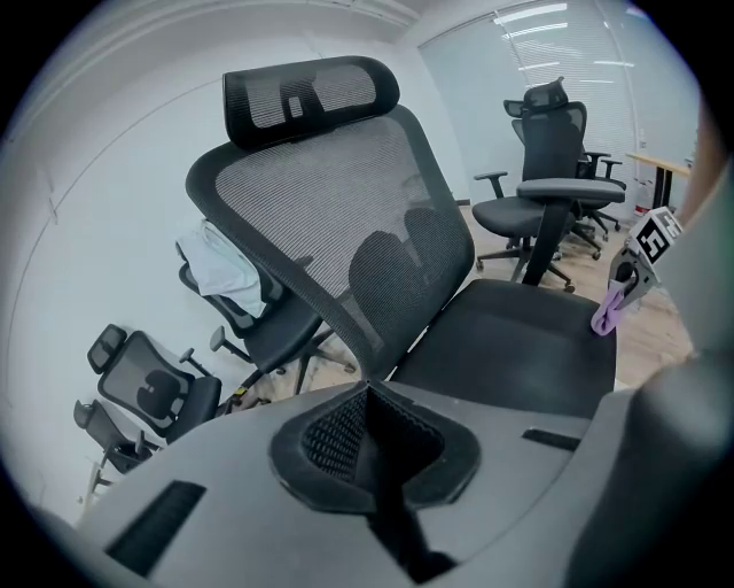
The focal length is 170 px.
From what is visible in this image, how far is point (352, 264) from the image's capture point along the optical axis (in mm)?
294

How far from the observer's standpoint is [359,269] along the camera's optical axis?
30.0cm

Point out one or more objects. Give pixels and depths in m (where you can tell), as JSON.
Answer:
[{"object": "mesh backrest", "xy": [343, 218]}, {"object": "seat", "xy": [516, 345], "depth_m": 0.313}, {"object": "cloth", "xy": [606, 312]}]

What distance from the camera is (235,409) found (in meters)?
1.122

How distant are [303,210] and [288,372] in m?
1.346

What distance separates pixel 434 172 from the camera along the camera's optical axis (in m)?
0.365

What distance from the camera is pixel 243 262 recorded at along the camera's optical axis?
0.918 meters

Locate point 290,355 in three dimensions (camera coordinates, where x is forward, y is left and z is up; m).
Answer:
(0.757, 0.349, -0.281)

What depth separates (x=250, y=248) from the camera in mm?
214

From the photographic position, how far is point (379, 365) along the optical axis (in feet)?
1.070

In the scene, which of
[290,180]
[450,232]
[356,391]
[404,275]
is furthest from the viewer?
[450,232]

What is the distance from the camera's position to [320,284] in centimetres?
26.8

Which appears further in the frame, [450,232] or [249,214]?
[450,232]

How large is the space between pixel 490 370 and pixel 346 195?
1.499ft

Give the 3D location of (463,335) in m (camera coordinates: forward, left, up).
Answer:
(0.407, -0.256, -0.104)

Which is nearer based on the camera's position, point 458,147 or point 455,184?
point 458,147

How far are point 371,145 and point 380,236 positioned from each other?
0.668ft

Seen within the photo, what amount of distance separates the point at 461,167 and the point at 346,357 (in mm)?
2615
